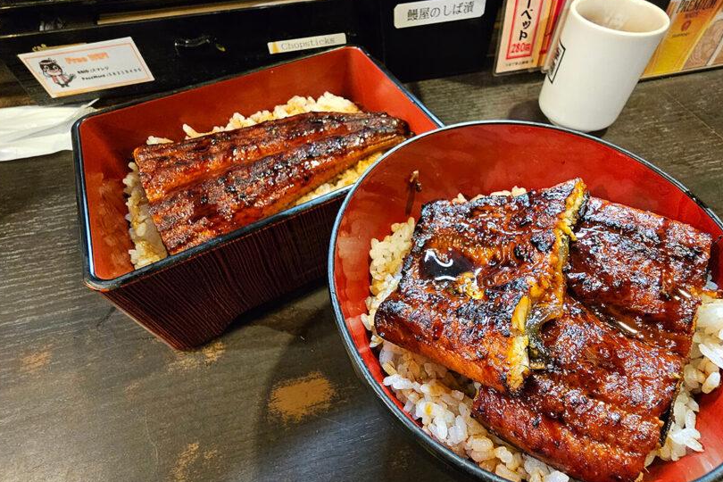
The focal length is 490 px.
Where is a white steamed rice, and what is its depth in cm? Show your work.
Pixel: (459, 393)
Opposite edges: (379, 360), (711, 390)
Apparent size = √((711 - 379)² + (390 - 360)²) = 333 px
Physical size ≈ 12.5 cm
Distance = focal length × physical size / apparent size = 490 × 12.5 / 333 = 18.4 cm
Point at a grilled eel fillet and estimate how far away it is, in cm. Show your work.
Pixel: (610, 346)
Opposite edges: (561, 467), (662, 218)
Apparent size = √((662 - 561)² + (467 - 218)²) = 269 px
Physical size ≈ 9.6 cm
Distance = focal length × physical size / apparent size = 490 × 9.6 / 269 = 17.5 cm
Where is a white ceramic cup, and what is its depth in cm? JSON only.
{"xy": [601, 60], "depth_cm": 28.6}
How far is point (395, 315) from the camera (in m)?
0.185
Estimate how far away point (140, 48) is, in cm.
31.3
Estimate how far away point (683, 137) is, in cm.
34.9
